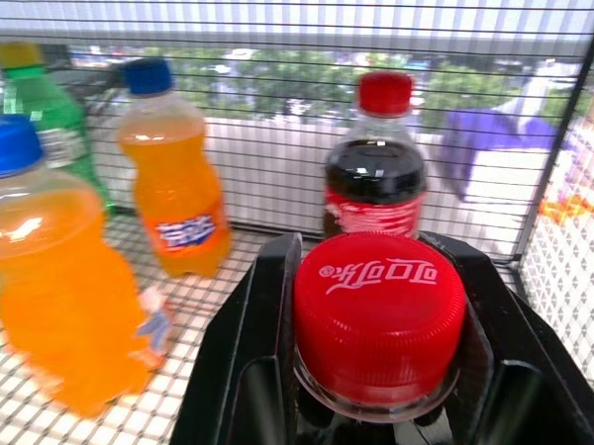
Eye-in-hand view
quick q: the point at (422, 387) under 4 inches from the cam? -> yes
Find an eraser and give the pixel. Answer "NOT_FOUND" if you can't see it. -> NOT_FOUND
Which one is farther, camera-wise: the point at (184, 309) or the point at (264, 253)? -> point at (184, 309)
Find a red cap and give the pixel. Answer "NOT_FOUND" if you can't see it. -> (379, 312)
